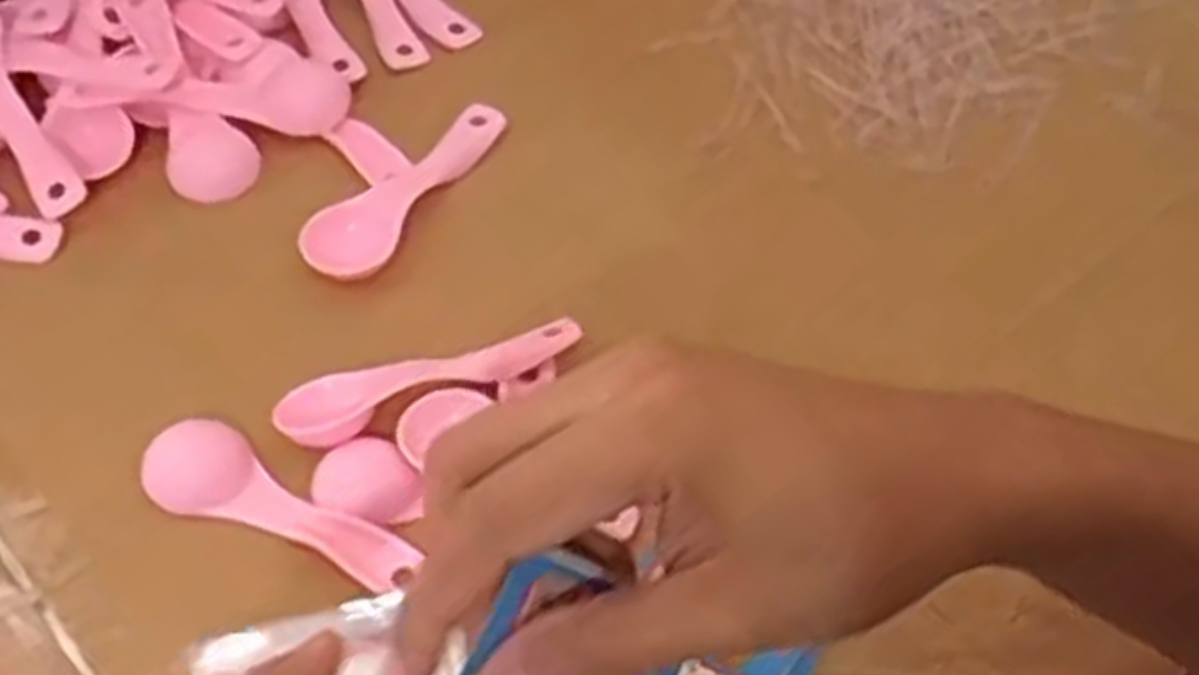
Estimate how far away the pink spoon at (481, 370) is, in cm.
47.1
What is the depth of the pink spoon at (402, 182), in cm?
52.1
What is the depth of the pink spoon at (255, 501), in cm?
44.0
